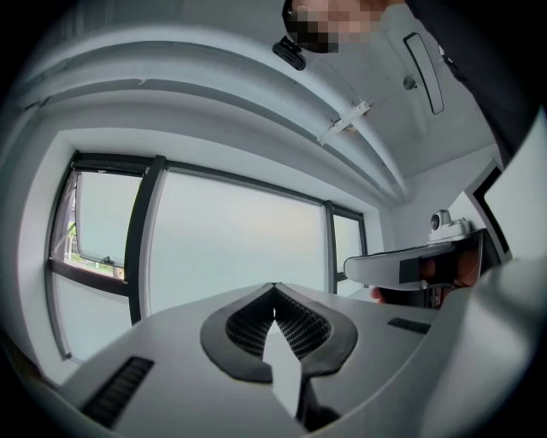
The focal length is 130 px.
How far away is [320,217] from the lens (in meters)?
1.447

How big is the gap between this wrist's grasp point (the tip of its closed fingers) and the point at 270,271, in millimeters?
977

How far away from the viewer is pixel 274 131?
834 mm

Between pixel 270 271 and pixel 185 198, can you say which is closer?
pixel 185 198

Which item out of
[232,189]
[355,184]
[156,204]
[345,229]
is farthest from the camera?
[345,229]

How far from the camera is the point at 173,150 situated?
0.652m

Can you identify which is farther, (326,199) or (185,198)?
(326,199)

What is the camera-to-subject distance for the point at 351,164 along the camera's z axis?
1116 millimetres

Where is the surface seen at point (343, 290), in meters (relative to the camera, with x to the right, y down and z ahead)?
(0.851, 0.873, 1.356)

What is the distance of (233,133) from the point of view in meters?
0.706

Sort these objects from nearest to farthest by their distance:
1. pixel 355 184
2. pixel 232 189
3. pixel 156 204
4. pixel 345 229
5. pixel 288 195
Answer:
1. pixel 156 204
2. pixel 232 189
3. pixel 288 195
4. pixel 355 184
5. pixel 345 229

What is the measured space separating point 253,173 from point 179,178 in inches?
22.27

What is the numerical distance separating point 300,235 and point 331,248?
40.0 cm

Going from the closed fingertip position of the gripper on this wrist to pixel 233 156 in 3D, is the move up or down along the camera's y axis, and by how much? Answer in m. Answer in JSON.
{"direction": "up", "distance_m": 0.458}

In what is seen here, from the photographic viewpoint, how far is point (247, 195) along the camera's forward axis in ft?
3.474

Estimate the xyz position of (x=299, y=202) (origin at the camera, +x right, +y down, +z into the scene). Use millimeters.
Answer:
(272, -179, 1333)

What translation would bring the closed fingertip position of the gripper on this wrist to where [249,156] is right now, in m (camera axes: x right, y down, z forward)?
(-0.160, -0.455, 0.665)

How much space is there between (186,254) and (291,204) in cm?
99.1

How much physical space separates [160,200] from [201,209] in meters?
0.300

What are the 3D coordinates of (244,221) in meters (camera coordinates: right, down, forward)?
(-0.227, 0.021, 0.999)

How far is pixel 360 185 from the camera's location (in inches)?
57.23

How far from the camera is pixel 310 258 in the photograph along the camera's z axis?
4.098 ft

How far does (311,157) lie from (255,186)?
55.0cm

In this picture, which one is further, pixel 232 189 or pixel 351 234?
pixel 351 234

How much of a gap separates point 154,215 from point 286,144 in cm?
106.8

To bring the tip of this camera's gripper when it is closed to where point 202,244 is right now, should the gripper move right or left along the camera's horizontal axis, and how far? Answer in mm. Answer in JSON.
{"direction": "left", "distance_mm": 498}

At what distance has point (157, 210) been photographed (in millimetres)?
695
